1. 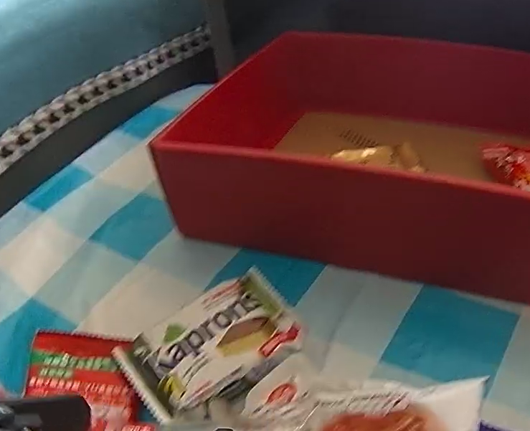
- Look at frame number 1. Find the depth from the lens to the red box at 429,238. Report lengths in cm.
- Approx. 25.5 cm
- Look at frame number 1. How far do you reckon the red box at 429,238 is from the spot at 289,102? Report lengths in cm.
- Approx. 21.8 cm
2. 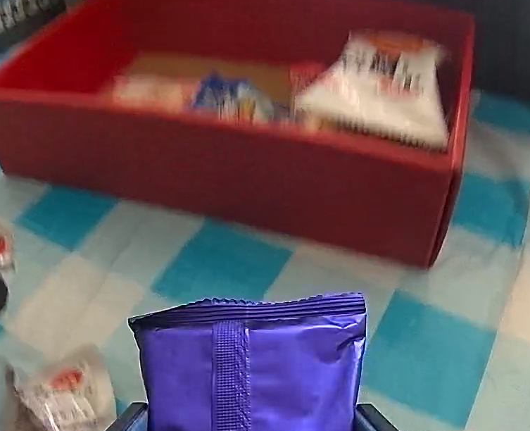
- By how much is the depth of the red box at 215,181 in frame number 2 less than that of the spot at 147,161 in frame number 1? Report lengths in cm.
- 16.3 cm
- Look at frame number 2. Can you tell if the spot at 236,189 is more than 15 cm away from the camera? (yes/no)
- Yes
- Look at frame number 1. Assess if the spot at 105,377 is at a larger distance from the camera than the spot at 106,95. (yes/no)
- No
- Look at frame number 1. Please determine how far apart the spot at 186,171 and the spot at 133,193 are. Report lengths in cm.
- Approx. 11.1 cm
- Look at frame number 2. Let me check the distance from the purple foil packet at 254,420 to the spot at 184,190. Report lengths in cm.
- Approx. 17.7 cm
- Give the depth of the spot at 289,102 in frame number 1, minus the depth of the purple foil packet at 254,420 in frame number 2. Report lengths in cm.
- 31.3 cm
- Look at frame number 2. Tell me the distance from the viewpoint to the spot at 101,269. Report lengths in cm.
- Approx. 27.2 cm
